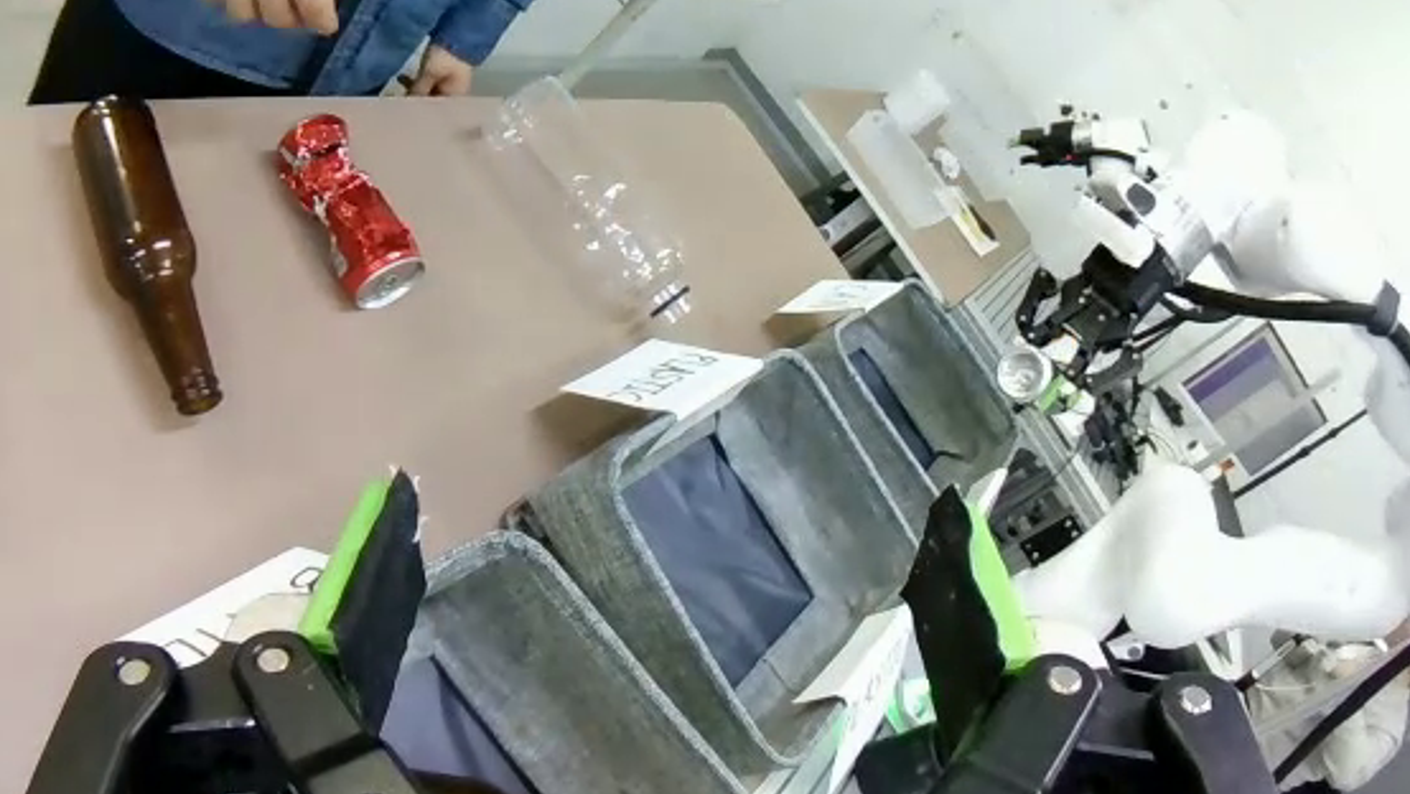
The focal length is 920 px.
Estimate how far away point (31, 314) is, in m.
0.430
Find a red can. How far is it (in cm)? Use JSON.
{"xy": [352, 202], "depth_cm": 58.9}
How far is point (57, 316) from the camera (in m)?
0.442
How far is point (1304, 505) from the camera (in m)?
2.528
